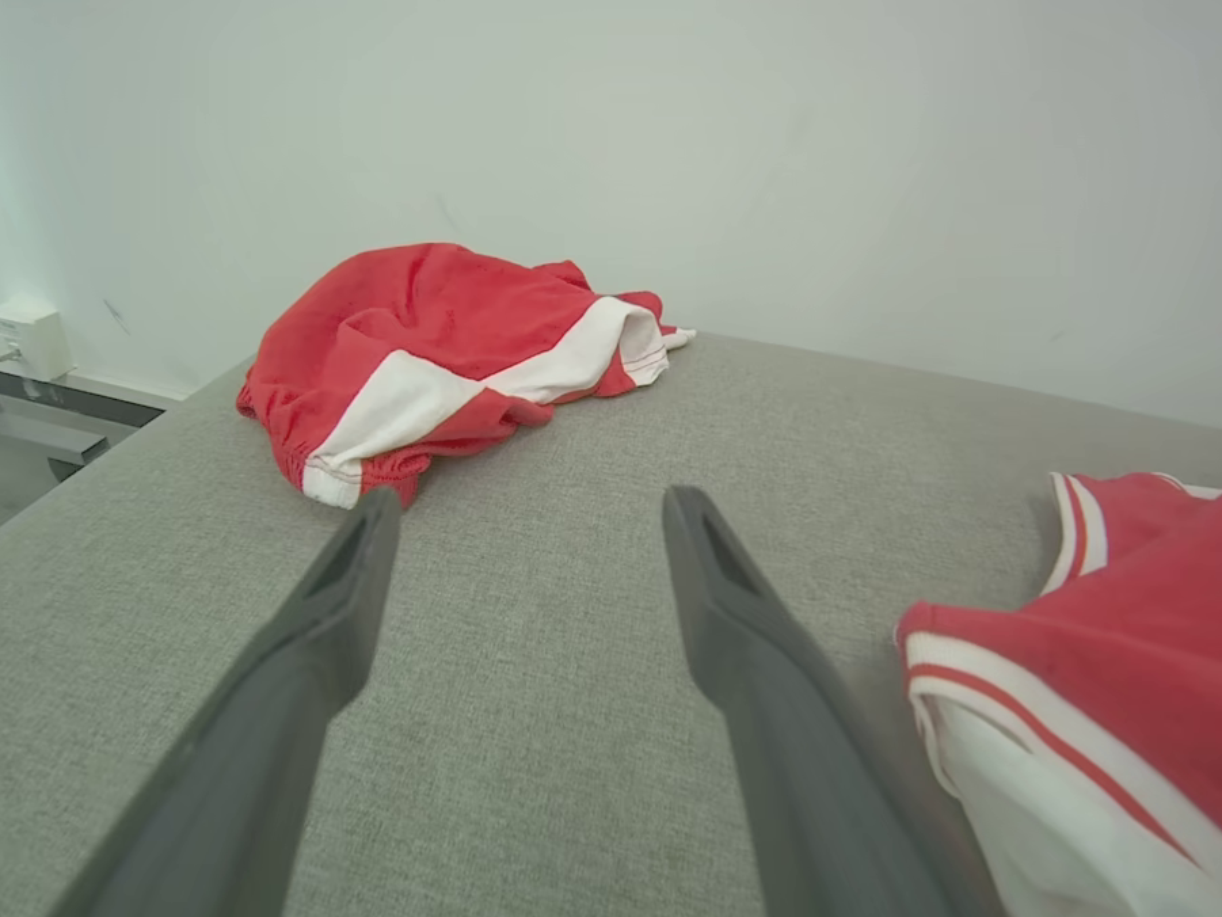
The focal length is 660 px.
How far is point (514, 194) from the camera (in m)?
0.633
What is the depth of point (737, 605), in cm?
7.9
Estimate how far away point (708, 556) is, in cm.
8.8
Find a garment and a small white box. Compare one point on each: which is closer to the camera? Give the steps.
Garment: pixel (440, 334), depth ≈ 35.8 cm
Small white box: pixel (23, 323), depth ≈ 82.7 cm
Depths: 35.8 < 82.7
Closer: garment
